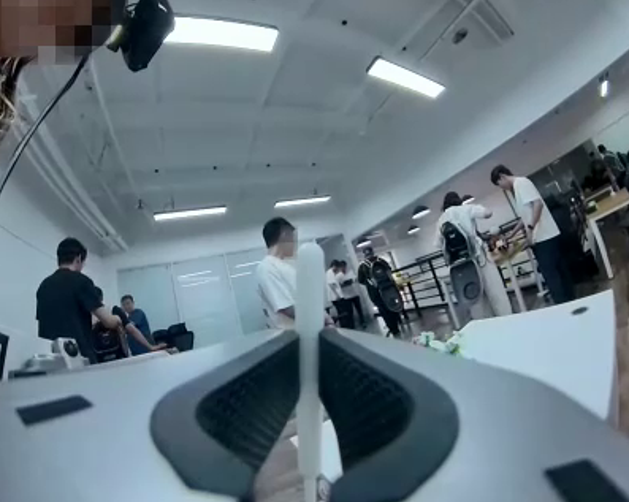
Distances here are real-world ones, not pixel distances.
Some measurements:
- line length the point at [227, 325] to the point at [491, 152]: 18.6 feet
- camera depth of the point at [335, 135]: 14.1 feet
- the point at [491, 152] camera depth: 10.4 feet
